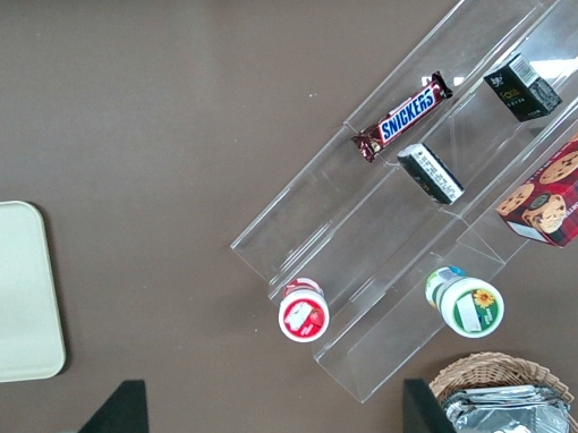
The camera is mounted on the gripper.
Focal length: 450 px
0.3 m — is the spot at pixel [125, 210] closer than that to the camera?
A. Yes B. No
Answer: B
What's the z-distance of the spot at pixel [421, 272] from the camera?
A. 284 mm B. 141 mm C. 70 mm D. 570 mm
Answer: D
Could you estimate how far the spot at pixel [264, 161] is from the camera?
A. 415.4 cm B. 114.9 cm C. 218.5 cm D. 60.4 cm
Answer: D
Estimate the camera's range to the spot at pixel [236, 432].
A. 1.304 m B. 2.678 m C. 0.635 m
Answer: C
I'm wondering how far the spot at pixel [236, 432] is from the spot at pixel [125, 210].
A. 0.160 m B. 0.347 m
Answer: B
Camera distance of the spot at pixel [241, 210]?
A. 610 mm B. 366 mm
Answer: A
